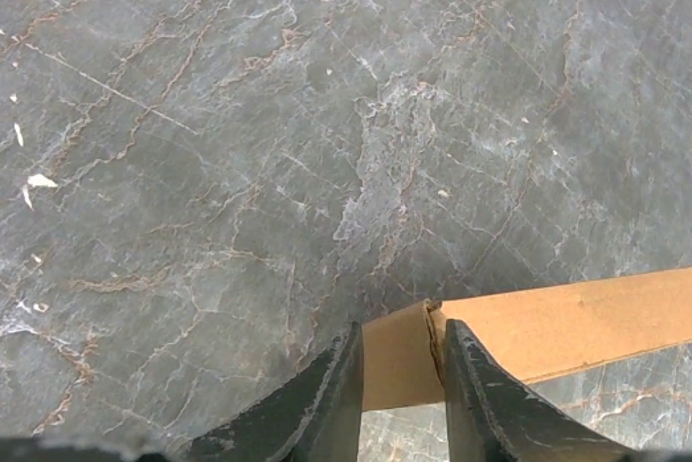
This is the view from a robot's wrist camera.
<question>How far to the left or right of where the gripper is pointing is the box @ (561,328) in millimeters?</question>
<answer>48 millimeters to the right</answer>
<question>Give the depth of the box @ (561,328) relative to the camera. In millimeters, please.</question>
<answer>170 millimeters</answer>
